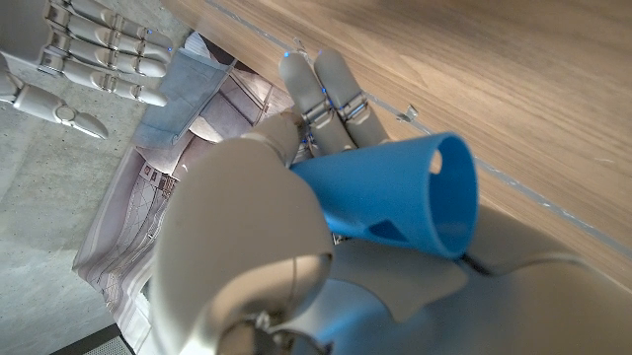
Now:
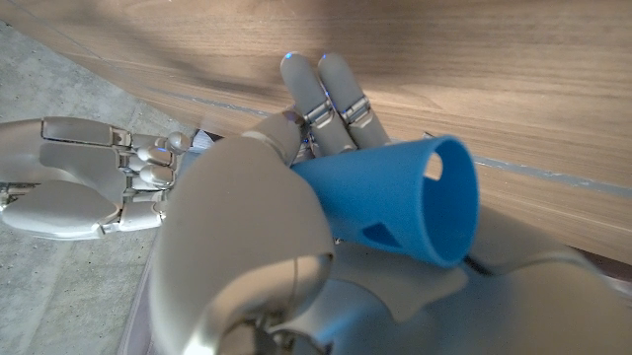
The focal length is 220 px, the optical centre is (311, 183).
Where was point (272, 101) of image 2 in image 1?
[280, 27]
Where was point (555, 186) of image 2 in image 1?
[494, 182]
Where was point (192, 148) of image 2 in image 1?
[182, 49]
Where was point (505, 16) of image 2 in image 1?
[488, 24]
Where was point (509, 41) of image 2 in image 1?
[487, 47]
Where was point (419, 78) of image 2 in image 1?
[415, 53]
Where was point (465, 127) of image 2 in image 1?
[442, 111]
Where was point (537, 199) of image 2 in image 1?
[480, 189]
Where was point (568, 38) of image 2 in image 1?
[525, 61]
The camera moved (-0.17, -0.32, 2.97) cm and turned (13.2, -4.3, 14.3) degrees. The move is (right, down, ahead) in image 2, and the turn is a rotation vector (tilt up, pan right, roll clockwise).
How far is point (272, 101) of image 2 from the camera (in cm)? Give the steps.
In image 1: (280, 27)
Lens distortion: small, but non-square pixels can throw off triangulation
Depth by eye ≈ 29.4 cm
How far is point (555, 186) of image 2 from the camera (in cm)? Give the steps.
In image 1: (494, 182)
Lens distortion: small
With the camera's turn undone = (494, 182) rotated by (-13.2, 4.3, -14.3) degrees = (524, 183)
Disparity in x = 524 − 555 = -31 px
Pixels from centre = 524 − 311 = 213 px
Depth = (focal length × move right − pixels from centre × move ahead) / disparity = (220 × (-0.17) − 213 × 2.97) / (-31) = (-37.4 − 632.61) / (-31) = -670.01 / (-31) = 21.6 cm
